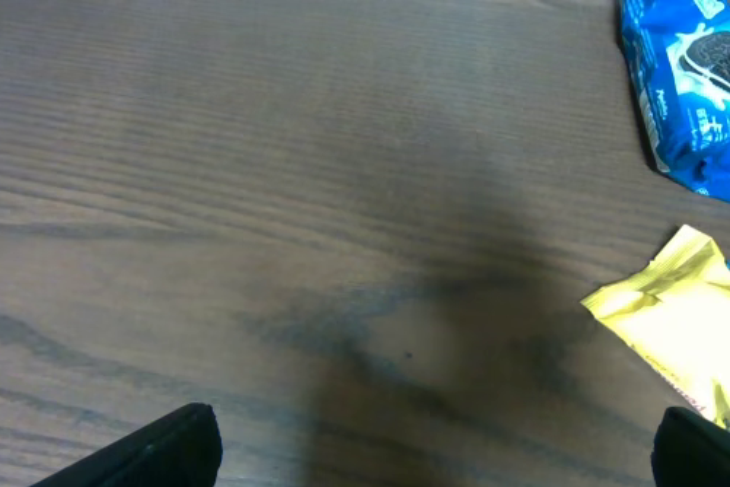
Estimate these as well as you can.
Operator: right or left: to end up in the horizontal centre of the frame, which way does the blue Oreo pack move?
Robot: Left
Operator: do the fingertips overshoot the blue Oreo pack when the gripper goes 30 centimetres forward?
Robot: Yep
